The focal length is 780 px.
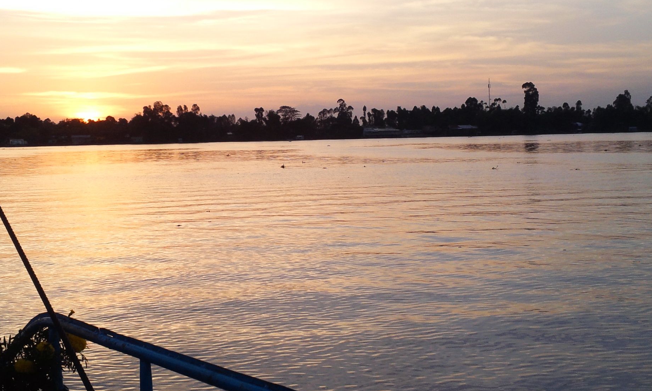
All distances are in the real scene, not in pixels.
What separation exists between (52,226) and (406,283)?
1698cm

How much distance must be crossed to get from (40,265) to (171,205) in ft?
54.7

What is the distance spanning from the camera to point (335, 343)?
11.9 m

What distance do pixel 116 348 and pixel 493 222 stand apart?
24.3 meters

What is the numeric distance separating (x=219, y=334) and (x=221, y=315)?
4.24ft

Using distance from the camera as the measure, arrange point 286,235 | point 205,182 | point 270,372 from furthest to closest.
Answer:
1. point 205,182
2. point 286,235
3. point 270,372

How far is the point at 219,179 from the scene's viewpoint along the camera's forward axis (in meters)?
56.2

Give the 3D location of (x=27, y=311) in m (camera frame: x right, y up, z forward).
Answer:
(-5.45, -2.12, 13.96)

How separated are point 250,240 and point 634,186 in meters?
26.0

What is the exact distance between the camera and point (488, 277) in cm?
1687

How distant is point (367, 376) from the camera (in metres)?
10.3

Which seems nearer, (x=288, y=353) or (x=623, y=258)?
(x=288, y=353)

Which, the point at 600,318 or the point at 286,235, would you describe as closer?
the point at 600,318

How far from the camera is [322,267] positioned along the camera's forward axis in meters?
18.4

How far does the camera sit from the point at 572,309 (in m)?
14.1

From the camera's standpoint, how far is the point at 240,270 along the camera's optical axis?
18.3m

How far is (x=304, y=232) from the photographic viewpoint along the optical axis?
25.3m

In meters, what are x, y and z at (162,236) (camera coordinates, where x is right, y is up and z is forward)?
(-5.26, -1.33, 24.88)

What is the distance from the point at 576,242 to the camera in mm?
22044

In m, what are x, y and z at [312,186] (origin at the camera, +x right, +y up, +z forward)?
(-0.85, 0.52, 47.22)

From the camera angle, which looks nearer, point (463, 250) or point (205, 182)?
point (463, 250)

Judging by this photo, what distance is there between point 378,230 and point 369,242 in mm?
2689

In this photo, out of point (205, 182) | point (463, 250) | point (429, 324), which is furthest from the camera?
point (205, 182)
